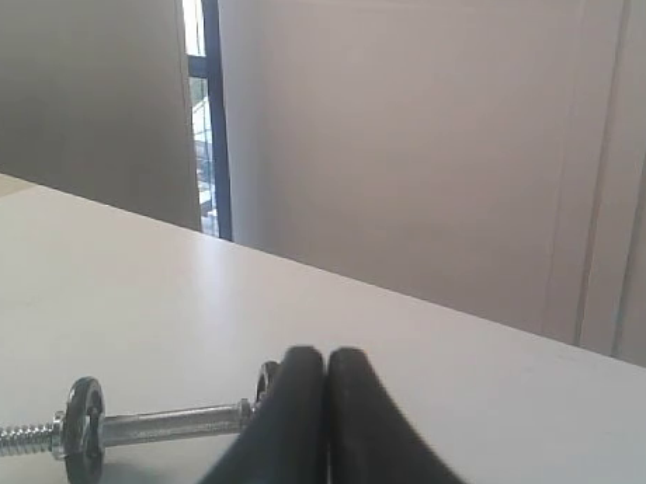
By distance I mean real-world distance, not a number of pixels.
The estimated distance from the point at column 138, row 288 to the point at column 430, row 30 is 62.7 cm.
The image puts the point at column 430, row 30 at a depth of 113.7 cm.
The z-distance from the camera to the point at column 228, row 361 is 77.6 cm.
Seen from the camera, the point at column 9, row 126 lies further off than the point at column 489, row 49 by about 91.9 cm.
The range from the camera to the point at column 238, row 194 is 161.2 cm.
